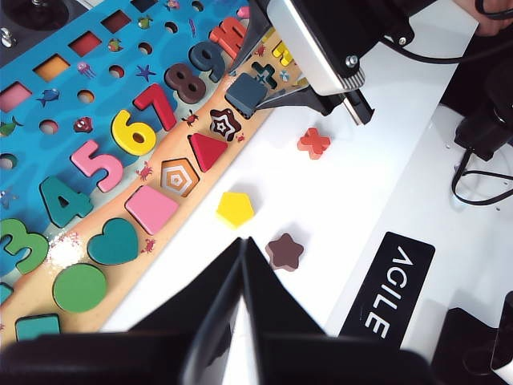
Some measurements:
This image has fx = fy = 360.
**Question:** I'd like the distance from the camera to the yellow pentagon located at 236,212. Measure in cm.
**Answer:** 39.2 centimeters

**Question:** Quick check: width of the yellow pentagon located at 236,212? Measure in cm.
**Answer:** 3.9 centimeters

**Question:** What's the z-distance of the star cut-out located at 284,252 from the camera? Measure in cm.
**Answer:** 38.9 centimeters

